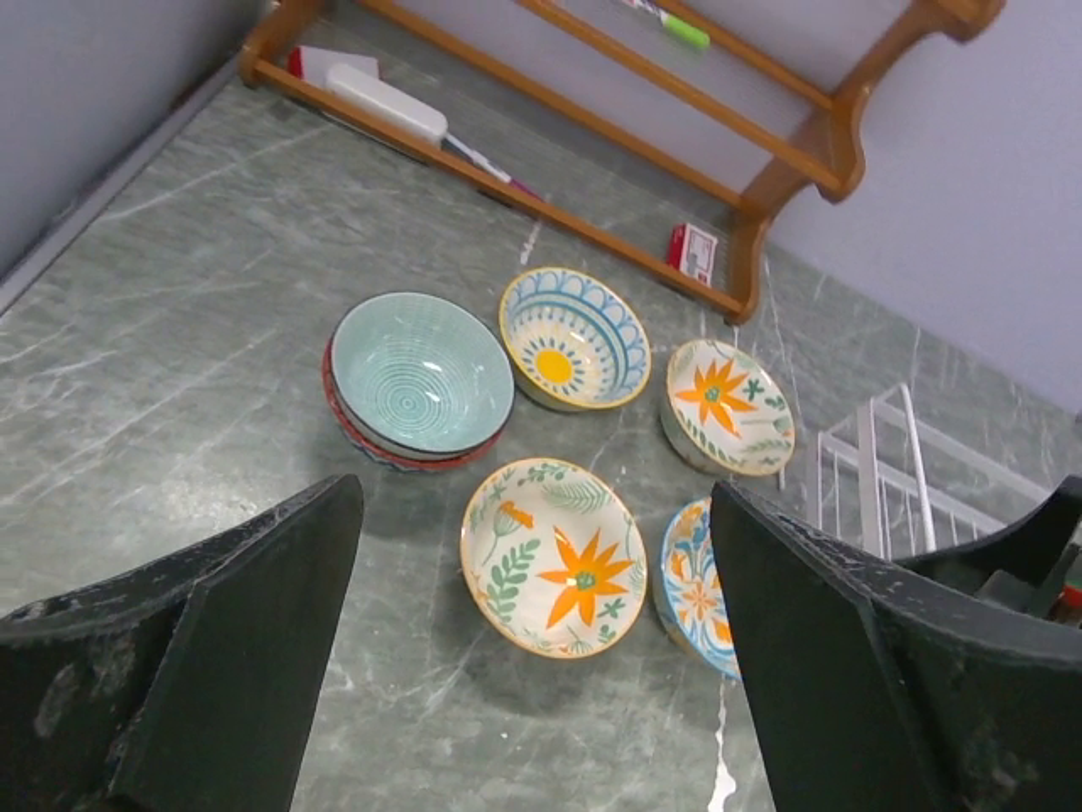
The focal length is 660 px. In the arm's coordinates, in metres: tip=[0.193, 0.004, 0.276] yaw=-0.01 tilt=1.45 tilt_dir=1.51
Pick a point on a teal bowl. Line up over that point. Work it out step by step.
Teal bowl: at (423, 373)
Spot straight below the gripper: (329, 687)
Error right in the picture ≈ 0.017 m
Error up in the picture ≈ 0.182 m
Picture right, in the arm's axes = (cos(yaw), sin(yaw)) = (cos(-0.01), sin(-0.01)) = (1.000, -0.010)
Picture up, in the arm's axes = (-sin(yaw), cos(yaw)) = (0.010, 1.000)
Move = error right × picture right + error up × picture up = 0.017 × (1.000, -0.010) + 0.182 × (0.010, 1.000) = (0.019, 0.182) m
New position = tip + move = (0.193, 0.004) + (0.019, 0.182) = (0.212, 0.186) m
Distance to move = √(0.019² + 0.182²) = 0.183 m
Lined up to begin with (within 0.02 m)? 0.183 ≥ 0.02, so no
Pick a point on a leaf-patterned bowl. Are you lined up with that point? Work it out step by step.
Leaf-patterned bowl: at (553, 554)
Spot straight below the gripper: (329, 687)
Error right in the picture ≈ 0.127 m
Error up in the picture ≈ 0.092 m
Picture right, in the arm's axes = (cos(yaw), sin(yaw)) = (cos(-0.01), sin(-0.01)) = (1.000, -0.010)
Picture up, in the arm's axes = (-sin(yaw), cos(yaw)) = (0.010, 1.000)
Move = error right × picture right + error up × picture up = 0.127 × (1.000, -0.010) + 0.092 × (0.010, 1.000) = (0.128, 0.091) m
New position = tip + move = (0.193, 0.004) + (0.128, 0.091) = (0.321, 0.095) m
Distance to move = √(0.128² + 0.091²) = 0.157 m
Lined up (within 0.02 m)? 0.157 ≥ 0.02, so no
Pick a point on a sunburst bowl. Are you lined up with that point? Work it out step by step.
Sunburst bowl: at (577, 342)
Spot straight below the gripper: (329, 687)
Error right in the picture ≈ 0.143 m
Error up in the picture ≈ 0.269 m
Picture right, in the arm's axes = (cos(yaw), sin(yaw)) = (cos(-0.01), sin(-0.01)) = (1.000, -0.010)
Picture up, in the arm's axes = (-sin(yaw), cos(yaw)) = (0.010, 1.000)
Move = error right × picture right + error up × picture up = 0.143 × (1.000, -0.010) + 0.269 × (0.010, 1.000) = (0.146, 0.268) m
New position = tip + move = (0.193, 0.004) + (0.146, 0.268) = (0.339, 0.272) m
Distance to move = √(0.146² + 0.268²) = 0.305 m
Lined up (within 0.02 m)? 0.305 ≥ 0.02, so no
